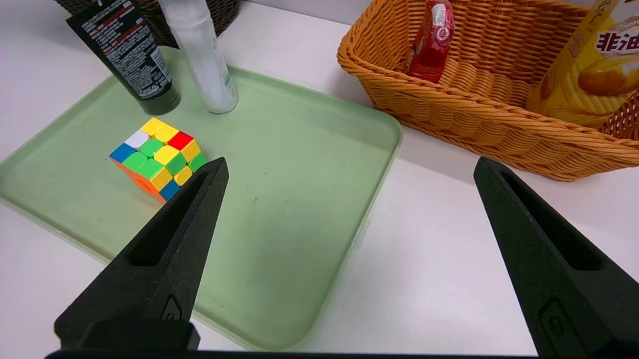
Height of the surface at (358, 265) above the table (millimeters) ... 0
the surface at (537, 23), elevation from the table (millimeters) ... 86
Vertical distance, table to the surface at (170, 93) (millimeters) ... 27
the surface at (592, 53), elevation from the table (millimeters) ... 126
